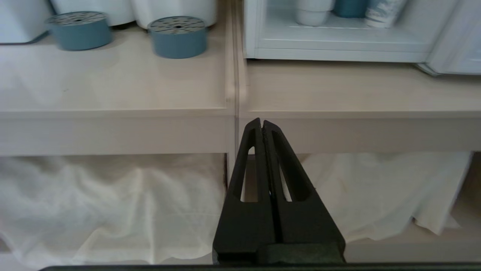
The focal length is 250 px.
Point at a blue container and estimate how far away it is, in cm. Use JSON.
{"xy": [177, 32], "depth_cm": 47.4}
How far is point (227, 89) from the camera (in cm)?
35.8
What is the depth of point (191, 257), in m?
0.692
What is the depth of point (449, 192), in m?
0.652
